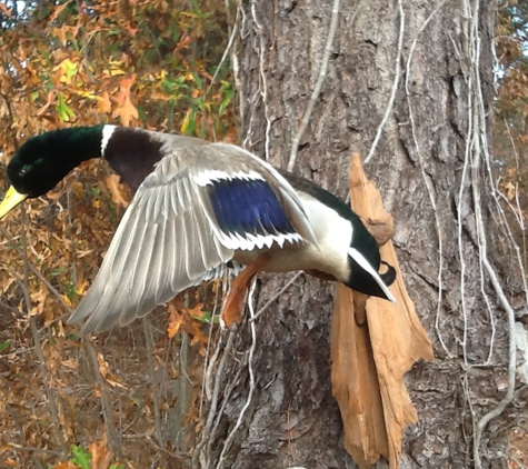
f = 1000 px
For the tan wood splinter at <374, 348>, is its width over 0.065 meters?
yes
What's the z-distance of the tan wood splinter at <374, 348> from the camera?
1.36 meters
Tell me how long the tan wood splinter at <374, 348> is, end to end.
0.42 meters
